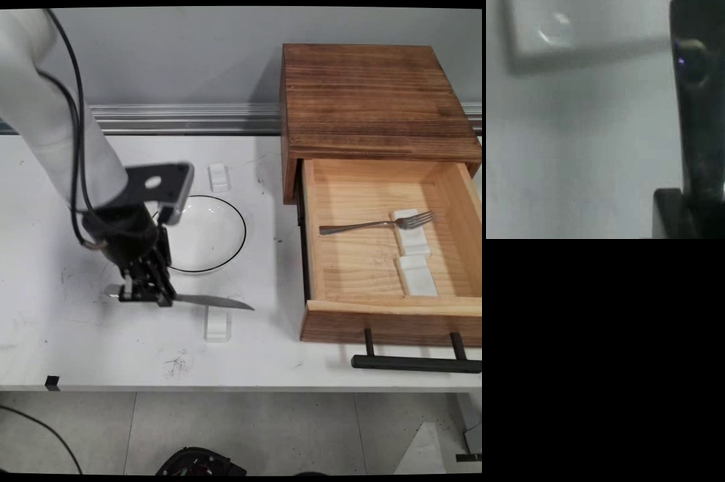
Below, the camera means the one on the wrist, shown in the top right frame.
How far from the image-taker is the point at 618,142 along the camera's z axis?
0.912ft

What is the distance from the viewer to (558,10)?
10.19 inches

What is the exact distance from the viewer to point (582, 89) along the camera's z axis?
27.6 centimetres

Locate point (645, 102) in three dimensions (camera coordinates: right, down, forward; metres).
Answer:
(0.015, -0.006, 0.279)

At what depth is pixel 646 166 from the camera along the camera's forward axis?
280 millimetres

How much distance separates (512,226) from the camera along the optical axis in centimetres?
27.5

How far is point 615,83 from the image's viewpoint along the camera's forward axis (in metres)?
0.28

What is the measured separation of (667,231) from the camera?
0.16 m

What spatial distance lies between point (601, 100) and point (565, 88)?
0.55 inches

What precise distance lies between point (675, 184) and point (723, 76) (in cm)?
11.8

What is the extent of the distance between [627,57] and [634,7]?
0.84 inches

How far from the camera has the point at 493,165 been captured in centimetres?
27.3

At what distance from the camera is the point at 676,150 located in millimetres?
281

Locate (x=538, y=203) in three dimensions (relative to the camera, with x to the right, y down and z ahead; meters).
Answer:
(-0.025, 0.031, 0.276)

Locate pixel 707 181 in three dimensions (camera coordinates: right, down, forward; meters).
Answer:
(0.023, 0.014, 0.172)

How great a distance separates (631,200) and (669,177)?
0.64 inches
